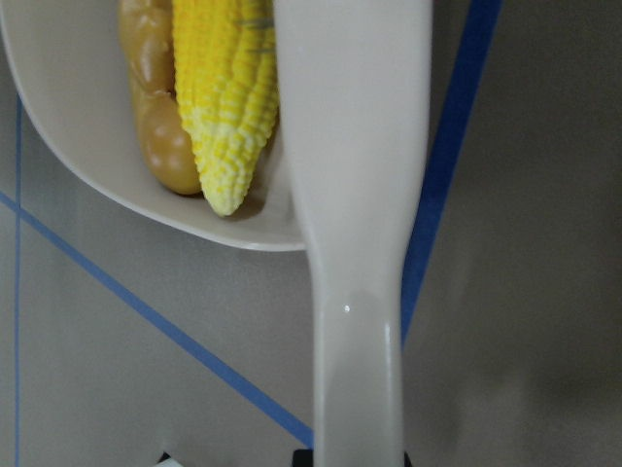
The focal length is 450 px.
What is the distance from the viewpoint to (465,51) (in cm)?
14.8

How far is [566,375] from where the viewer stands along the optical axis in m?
0.14

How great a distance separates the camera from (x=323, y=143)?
0.11m

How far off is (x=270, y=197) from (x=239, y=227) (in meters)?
0.02

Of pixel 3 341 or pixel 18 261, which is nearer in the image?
pixel 18 261

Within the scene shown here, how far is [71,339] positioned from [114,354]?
73mm

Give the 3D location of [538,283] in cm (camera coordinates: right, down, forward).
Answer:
(7.1, 1.6, 14.1)

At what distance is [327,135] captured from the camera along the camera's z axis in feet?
0.35

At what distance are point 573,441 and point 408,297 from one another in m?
0.07

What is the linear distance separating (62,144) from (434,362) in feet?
0.62

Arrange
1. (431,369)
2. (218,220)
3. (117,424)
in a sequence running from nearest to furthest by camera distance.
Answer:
(431,369) → (218,220) → (117,424)

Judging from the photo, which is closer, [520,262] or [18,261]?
[520,262]

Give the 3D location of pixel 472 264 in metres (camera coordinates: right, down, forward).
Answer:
(0.055, 0.011, 0.154)

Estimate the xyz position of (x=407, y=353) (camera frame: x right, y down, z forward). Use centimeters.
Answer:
(3.7, 4.7, 17.3)

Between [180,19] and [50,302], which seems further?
[50,302]

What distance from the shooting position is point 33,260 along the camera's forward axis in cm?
41.2

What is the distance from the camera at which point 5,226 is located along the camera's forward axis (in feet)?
1.49

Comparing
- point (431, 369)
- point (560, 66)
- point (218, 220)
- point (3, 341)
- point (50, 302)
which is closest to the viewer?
point (560, 66)

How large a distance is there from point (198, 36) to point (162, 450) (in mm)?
259

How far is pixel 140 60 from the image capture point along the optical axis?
0.20 meters

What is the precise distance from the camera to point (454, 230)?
15.6cm

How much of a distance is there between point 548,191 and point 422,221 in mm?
43

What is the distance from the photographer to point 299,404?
0.21 meters
